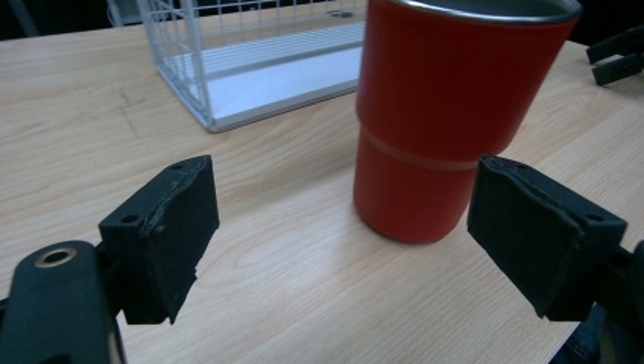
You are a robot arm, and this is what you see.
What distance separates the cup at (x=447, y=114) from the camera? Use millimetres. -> ~138 millimeters.
